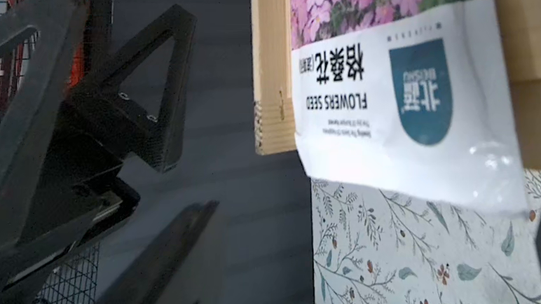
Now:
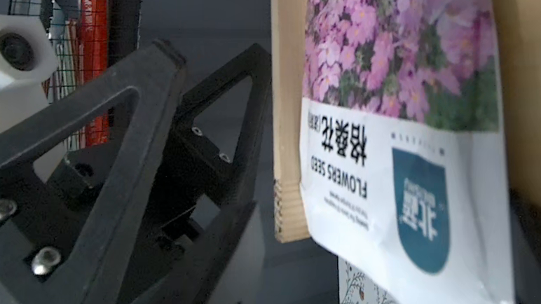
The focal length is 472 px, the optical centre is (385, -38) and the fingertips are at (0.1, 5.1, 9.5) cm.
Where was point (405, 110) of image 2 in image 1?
[399, 11]
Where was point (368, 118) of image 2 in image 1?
[362, 34]
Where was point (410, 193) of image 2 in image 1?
[410, 82]
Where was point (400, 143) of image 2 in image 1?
[396, 43]
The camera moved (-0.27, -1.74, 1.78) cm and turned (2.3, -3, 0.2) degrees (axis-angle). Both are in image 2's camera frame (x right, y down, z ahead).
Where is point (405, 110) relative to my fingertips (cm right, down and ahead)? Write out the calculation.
In image 1: (399, 11)
Lens distortion: small
Without the rotation = (399, 11) rotated by (-2.3, 3, -0.2) degrees = (424, 30)
Parallax in y = 30 − 110 = -80 px
Pixels from centre = 30 − (-38) = 68 px
Depth = (focal length × move down − pixels from centre × move ahead) / parallax = (472 × (-1.74) − 68 × 1.78) / (-80) = (-821.28 − 121.04) / (-80) = -942.32 / (-80) = 11.8 cm
Right of the camera ≈ 0.5 cm
Down from the camera ≈ 3.5 cm
From the fingertips = (right, down, depth) − fingertips = (0.5, 3.5, 11.8) − (0.1, 5.1, 9.5) = (0.4, -1.6, 2.3) cm
Between the fingers? no
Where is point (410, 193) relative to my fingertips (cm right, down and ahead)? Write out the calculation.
In image 1: (410, 82)
Lens distortion: small
Without the rotation = (410, 82) rotated by (-2.3, 3, -0.2) degrees = (436, 103)
Parallax in y = 103 − 193 = -90 px
Pixels from centre = 103 − (-38) = 141 px
Depth = (focal length × move down − pixels from centre × move ahead) / parallax = (472 × (-1.74) − 141 × 1.78) / (-90) = (-821.28 − 250.98) / (-90) = -1072.26 / (-90) = 11.9 cm
Right of the camera ≈ 0.6 cm
Down from the camera ≈ 5.5 cm
From the fingertips = (right, down, depth) − fingertips = (0.6, 5.5, 11.9) − (0.1, 5.1, 9.5) = (0.5, 0.4, 2.4) cm
Between the fingers? no
